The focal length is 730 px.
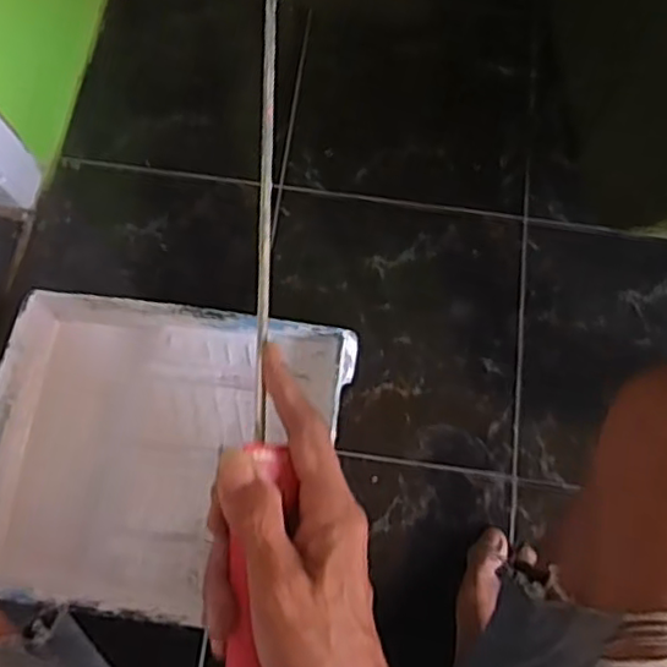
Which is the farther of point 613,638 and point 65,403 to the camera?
point 65,403

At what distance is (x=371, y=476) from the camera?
0.817m

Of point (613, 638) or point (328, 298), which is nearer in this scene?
point (613, 638)

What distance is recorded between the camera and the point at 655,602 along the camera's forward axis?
0.433 m

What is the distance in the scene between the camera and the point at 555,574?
1.598 ft

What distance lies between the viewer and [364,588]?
34.2 centimetres

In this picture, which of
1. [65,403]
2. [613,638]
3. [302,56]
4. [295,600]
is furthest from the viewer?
[302,56]

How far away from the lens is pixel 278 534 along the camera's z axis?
1.088 feet

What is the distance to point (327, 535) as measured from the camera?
335 millimetres

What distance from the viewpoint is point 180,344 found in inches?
31.71

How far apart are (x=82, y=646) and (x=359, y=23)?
31.66 inches

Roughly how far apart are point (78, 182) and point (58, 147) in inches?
2.16

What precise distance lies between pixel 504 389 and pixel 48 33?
0.655 m

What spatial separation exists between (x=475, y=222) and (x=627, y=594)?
0.515 meters

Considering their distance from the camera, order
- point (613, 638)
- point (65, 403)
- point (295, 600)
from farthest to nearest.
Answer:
point (65, 403)
point (613, 638)
point (295, 600)

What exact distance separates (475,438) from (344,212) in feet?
0.980

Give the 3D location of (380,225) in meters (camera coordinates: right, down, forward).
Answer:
(0.056, -0.132, 0.867)

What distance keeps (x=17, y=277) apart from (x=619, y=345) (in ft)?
2.303

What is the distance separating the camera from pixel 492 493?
31.97 inches

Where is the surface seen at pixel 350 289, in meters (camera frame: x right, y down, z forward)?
(0.020, -0.056, 0.858)

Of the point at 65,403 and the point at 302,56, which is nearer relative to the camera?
the point at 65,403

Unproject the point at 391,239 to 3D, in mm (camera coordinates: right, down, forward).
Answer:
(69, -116, 863)

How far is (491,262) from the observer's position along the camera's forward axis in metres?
0.868
